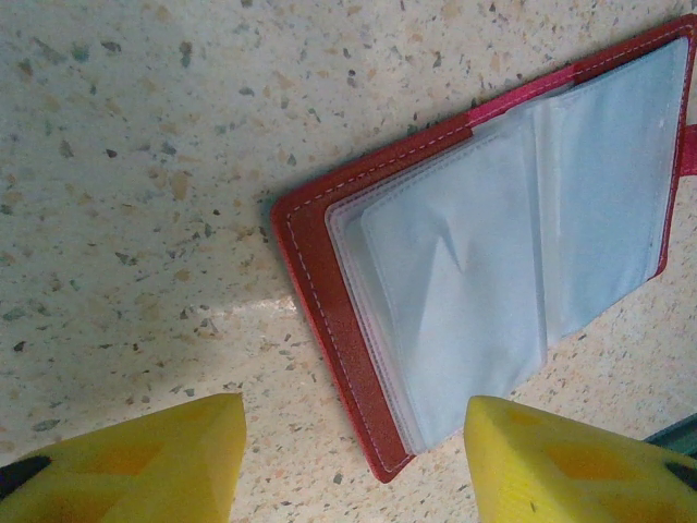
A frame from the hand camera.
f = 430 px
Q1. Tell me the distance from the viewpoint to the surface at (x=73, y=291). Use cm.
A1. Looks like 8 cm.

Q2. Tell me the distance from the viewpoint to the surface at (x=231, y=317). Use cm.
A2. Looks like 10 cm.

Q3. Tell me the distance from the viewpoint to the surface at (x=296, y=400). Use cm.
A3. Looks like 12 cm.

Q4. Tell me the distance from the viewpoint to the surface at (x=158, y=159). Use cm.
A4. Looks like 8 cm.

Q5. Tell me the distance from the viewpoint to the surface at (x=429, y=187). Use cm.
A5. Looks like 11 cm.

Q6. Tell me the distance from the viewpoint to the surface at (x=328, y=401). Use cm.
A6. Looks like 13 cm.

